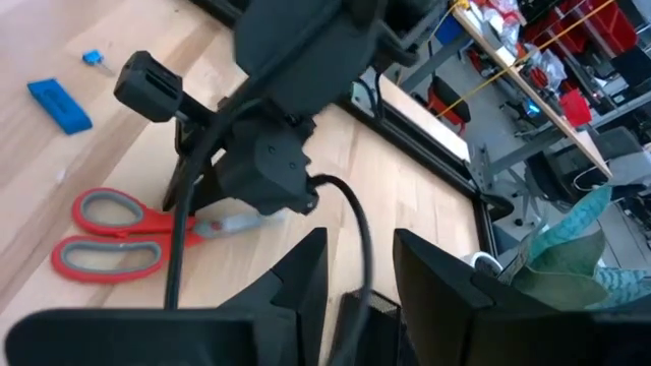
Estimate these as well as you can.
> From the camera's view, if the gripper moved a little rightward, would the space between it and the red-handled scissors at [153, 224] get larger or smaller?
larger
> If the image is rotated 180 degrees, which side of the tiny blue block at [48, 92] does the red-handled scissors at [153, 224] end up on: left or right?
left
